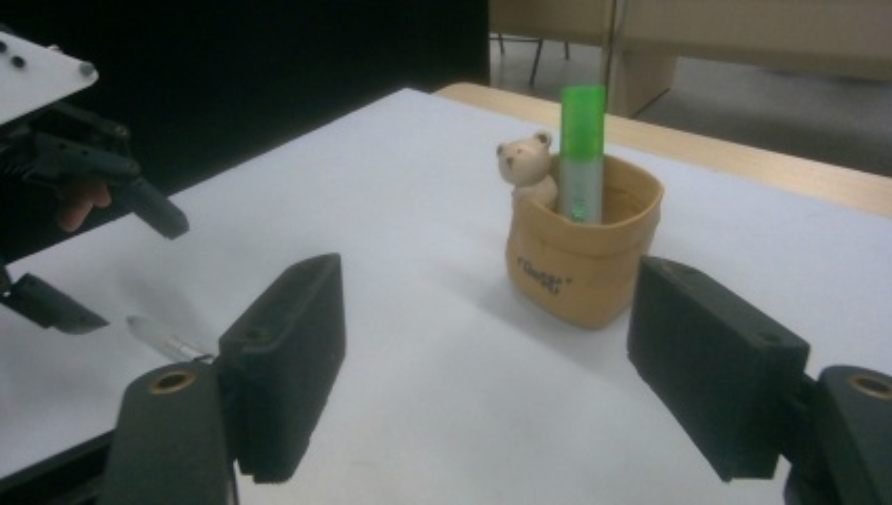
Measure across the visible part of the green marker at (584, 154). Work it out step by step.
Actual size ≈ 2.3 cm
Endpoints: (561, 153), (603, 155)
Apparent size = sqrt((603 - 561)^2 + (155 - 153)^2) = 42 px
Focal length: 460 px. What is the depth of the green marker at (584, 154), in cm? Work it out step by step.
Depth = focal length * actual size / apparent size = 460 * 2.3 / 42 = 25.2 cm
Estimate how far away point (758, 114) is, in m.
1.84
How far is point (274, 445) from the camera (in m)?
0.07
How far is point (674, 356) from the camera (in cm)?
8.6
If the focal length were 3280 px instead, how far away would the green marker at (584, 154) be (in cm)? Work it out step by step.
Depth = focal length * actual size / apparent size = 3280 * 2.3 / 42 = 179.6 cm
